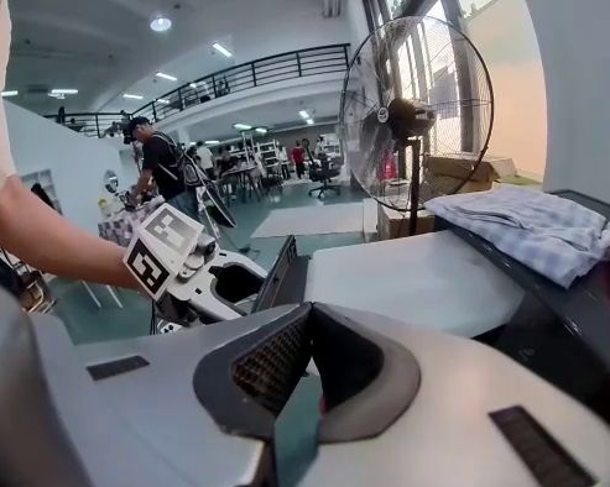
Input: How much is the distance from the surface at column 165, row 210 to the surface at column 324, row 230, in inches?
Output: 82.3 in
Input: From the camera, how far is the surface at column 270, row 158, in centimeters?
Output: 447.2 cm
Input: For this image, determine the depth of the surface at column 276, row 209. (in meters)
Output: 3.229 m
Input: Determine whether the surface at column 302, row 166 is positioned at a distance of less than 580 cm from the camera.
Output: Yes
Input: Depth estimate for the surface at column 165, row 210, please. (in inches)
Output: 7.8 in
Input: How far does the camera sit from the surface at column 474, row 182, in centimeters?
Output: 85.2 cm
